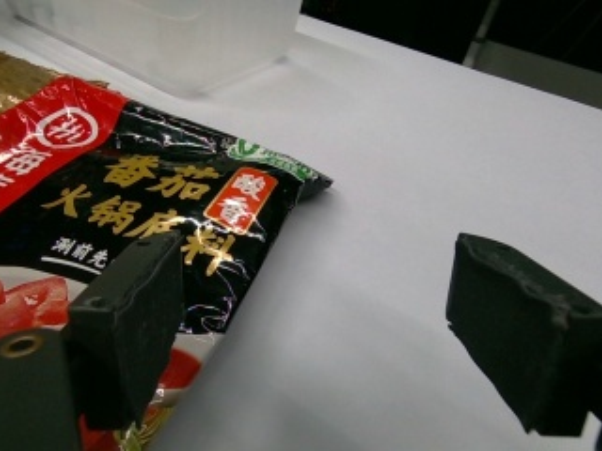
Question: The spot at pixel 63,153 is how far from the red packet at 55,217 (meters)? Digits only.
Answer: 0.044

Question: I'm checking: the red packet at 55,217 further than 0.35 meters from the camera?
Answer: No

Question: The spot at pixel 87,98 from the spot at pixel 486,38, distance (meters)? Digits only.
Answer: 1.624

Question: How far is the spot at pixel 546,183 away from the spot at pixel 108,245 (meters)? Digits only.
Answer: 0.258

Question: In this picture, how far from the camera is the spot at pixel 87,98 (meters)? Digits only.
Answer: 0.199

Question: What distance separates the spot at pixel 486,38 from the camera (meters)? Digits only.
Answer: 1.496

